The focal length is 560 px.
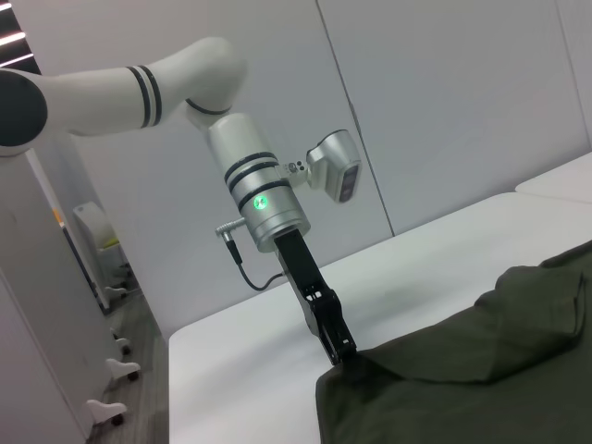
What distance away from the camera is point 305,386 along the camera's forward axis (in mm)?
559

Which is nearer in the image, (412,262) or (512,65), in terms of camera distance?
(412,262)

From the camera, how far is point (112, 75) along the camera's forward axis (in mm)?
523

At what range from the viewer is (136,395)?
221.9 cm

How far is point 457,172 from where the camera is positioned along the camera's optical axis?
0.932m

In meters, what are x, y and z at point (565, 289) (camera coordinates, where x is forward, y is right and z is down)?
(0.534, 0.250, 0.063)

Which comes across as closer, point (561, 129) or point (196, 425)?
point (196, 425)

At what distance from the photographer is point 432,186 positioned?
0.926m

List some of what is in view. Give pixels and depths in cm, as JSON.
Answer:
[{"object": "wheeled stand", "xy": [117, 369], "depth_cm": 239.8}, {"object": "grey wall", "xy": [444, 111], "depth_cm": 91.2}]

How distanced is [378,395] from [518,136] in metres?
0.623

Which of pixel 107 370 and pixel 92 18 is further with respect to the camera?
pixel 107 370

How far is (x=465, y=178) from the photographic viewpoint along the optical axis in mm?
937

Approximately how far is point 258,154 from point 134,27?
353 mm

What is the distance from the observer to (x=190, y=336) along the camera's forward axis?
32.06 inches

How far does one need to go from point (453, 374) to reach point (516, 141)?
0.593 m

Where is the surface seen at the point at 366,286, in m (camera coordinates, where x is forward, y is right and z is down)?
(0.757, 0.089, 0.085)

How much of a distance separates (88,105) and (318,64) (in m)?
0.435

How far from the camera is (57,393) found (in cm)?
175.2
